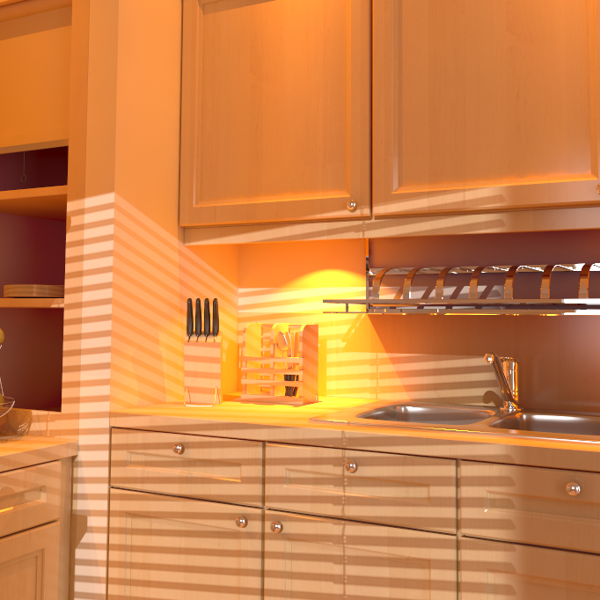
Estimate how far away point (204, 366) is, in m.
2.13
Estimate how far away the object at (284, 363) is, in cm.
223.7
